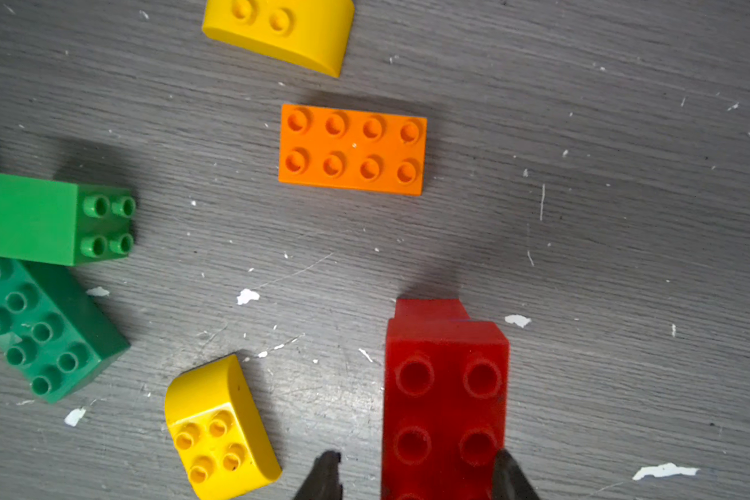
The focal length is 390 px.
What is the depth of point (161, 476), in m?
0.195
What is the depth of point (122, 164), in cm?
18.2
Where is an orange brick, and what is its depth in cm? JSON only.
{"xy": [353, 150], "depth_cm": 16.4}
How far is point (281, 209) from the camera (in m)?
0.184
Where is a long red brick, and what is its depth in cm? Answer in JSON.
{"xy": [445, 408], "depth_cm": 9.1}
